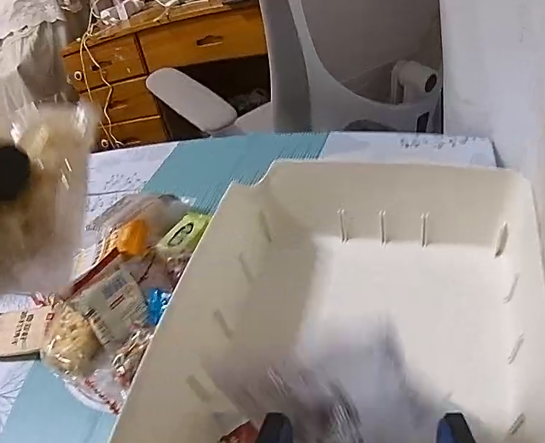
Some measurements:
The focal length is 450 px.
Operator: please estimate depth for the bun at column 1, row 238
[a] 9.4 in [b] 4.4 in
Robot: b
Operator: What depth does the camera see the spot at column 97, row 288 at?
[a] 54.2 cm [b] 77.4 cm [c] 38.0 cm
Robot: c
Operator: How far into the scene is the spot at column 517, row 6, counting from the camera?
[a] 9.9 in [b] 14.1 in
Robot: b
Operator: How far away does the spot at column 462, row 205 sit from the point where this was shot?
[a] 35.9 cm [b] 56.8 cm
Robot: a
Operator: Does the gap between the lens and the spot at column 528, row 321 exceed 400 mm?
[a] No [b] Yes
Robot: a
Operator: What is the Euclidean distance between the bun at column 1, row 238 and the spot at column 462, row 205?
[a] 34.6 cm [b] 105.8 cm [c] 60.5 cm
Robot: a
